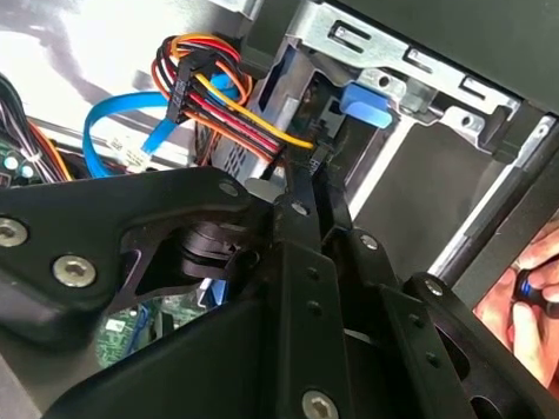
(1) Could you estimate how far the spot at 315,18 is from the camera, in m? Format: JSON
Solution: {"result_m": 0.124}
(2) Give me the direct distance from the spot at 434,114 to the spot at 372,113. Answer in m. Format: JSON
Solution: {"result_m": 0.025}
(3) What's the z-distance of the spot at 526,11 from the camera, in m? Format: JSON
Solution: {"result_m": 0.130}
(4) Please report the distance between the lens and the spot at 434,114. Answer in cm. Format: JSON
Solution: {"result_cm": 16.0}
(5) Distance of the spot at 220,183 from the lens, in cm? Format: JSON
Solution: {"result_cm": 11.6}
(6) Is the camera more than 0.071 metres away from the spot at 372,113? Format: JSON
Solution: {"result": true}
